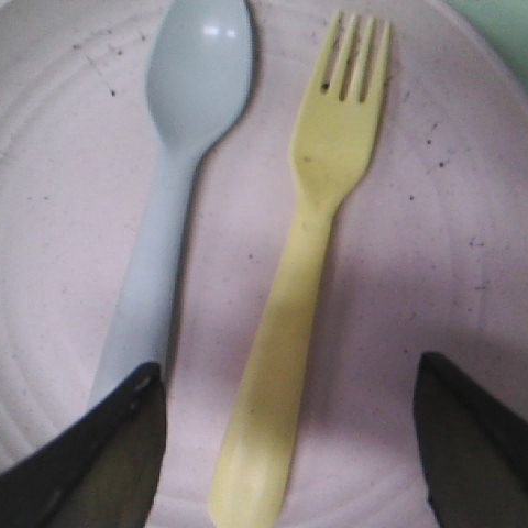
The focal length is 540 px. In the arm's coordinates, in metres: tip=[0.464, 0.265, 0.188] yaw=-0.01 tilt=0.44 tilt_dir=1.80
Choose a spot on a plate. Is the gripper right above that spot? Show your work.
Plate: pixel (451, 257)
Spot straight below the gripper: (320, 364)
Gap right in the picture ~ 0.041 m
Gap up in the picture ~ 0.032 m
Picture right, in the arm's axes = (cos(yaw), sin(yaw)) = (cos(-0.01), sin(-0.01)) = (1.000, -0.010)
Picture up, in the arm's axes = (-sin(yaw), cos(yaw)) = (0.010, 1.000)
Move = gap right * picture right + gap up * picture up = 0.041 * (1.000, -0.010) + 0.032 * (0.010, 1.000) = (0.041, 0.032) m
Target = tip + move = (0.464, 0.265) + (0.041, 0.032) = (0.505, 0.297) m
Length of the move = sqrt(0.041**2 + 0.032**2) = 0.052 m
Lined up (within 0.02 m)? 0.052 >= 0.02, so no
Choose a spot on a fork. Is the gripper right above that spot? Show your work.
Fork: pixel (337, 125)
Spot straight below the gripper: (320, 364)
Gap right in the picture ~ 0.007 m
Gap up in the picture ~ 0.074 m
Picture right, in the arm's axes = (cos(yaw), sin(yaw)) = (cos(-0.01), sin(-0.01)) = (1.000, -0.010)
Picture up, in the arm's axes = (-sin(yaw), cos(yaw)) = (0.010, 1.000)
Move = gap right * picture right + gap up * picture up = 0.007 * (1.000, -0.010) + 0.074 * (0.010, 1.000) = (0.008, 0.074) m
Target = tip + move = (0.464, 0.265) + (0.008, 0.074) = (0.472, 0.339) m
Length of the move = sqrt(0.008**2 + 0.074**2) = 0.074 m
Lined up (within 0.02 m)? 0.074 >= 0.02, so no
